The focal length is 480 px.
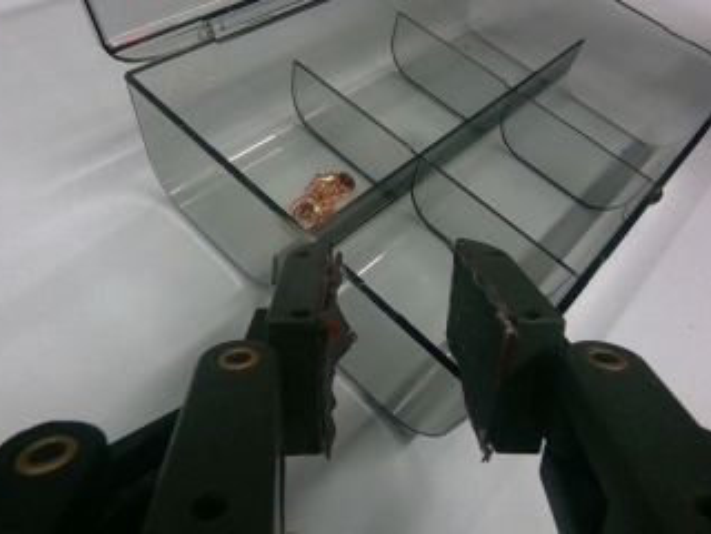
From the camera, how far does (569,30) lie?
21.4cm

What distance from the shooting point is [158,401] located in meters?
0.123

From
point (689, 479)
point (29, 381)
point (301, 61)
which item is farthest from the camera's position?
point (301, 61)

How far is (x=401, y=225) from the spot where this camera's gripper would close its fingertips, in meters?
0.057

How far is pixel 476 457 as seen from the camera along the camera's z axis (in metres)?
0.130

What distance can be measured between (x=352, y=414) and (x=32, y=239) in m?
0.110

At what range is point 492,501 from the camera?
4.88 inches

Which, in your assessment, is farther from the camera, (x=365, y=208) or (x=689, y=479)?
(x=365, y=208)

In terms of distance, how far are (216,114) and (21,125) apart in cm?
7.3

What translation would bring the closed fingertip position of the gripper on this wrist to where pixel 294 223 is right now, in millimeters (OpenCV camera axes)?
(-22, -16, -12)

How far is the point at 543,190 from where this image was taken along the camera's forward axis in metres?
0.188

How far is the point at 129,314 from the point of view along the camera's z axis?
135 mm

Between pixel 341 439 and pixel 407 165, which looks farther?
pixel 407 165

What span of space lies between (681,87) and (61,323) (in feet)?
0.791

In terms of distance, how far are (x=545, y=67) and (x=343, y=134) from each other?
0.091m

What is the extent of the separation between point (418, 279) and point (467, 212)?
0.117 feet

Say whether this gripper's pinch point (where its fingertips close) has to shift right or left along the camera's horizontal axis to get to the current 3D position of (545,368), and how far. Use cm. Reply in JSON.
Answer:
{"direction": "right", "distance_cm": 2.0}

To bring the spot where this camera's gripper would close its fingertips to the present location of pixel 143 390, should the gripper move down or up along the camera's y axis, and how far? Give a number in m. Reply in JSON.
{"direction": "down", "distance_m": 0.026}

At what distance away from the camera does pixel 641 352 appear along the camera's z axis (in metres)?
0.157

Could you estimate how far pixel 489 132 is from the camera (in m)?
0.196

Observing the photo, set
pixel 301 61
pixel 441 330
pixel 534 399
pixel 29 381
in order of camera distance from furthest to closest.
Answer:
1. pixel 301 61
2. pixel 441 330
3. pixel 29 381
4. pixel 534 399

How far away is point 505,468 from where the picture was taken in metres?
0.129

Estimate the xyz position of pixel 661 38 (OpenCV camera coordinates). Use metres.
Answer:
(0.122, -0.091, 0.192)

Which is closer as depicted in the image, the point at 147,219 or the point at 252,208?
the point at 252,208

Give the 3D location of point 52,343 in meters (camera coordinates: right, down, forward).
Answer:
(-0.082, 0.021, 0.127)

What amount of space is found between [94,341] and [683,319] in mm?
189

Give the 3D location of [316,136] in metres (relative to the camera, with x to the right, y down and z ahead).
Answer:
(-0.015, -0.050, 0.185)
